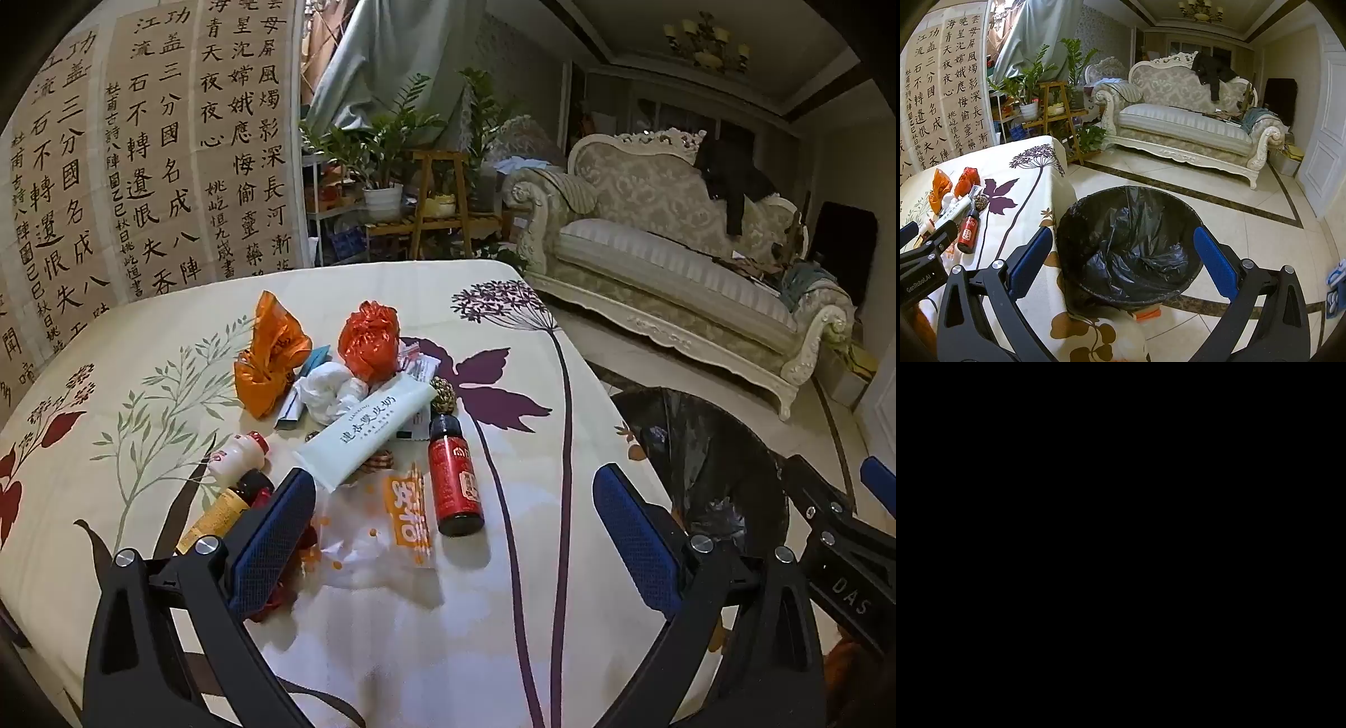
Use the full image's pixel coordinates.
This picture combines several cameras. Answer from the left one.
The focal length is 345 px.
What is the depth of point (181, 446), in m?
0.20
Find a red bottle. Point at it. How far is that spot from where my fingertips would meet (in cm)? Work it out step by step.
Where the fingertips would meet: pixel (451, 466), depth ≈ 13.1 cm
Red bottle: pixel (455, 482), depth ≈ 17.0 cm
Forward = object depth − fingertip depth = 17.0 − 13.1 = 3.9 cm
Right of the fingertips ≈ 0.2 cm
Down from the fingertips ≈ 1.9 cm
Total distance = √(forward² + right² + down²) = √(3.9² + 0.2² + 1.9²) = 4.3 cm
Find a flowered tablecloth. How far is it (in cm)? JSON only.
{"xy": [532, 314], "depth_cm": 35.4}
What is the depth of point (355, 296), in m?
0.38
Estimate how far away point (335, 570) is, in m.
0.14
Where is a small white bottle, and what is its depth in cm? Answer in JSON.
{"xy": [239, 453], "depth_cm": 17.2}
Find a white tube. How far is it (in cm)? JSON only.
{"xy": [367, 429], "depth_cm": 18.8}
